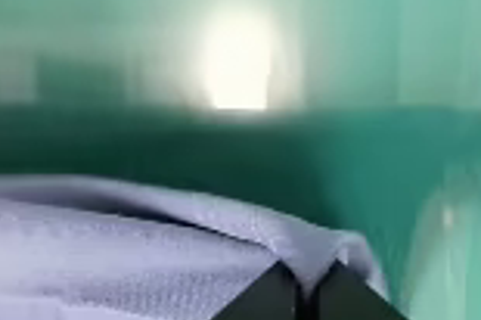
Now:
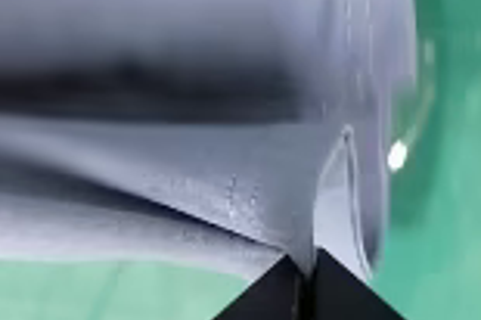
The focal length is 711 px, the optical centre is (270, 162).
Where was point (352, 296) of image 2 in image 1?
on the gripper
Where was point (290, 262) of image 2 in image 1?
on the gripper
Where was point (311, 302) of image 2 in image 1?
on the gripper
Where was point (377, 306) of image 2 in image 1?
on the gripper
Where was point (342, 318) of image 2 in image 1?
on the gripper
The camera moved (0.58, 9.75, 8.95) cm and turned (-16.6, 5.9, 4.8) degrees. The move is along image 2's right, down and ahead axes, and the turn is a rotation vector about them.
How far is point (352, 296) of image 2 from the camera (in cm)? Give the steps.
Same point in image 1: it moves with the camera, so can't triangulate
Estimated depth ≈ 13.6 cm
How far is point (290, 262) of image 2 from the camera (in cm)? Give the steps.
Same point in image 1: it moves with the camera, so can't triangulate
Estimated depth ≈ 15.6 cm
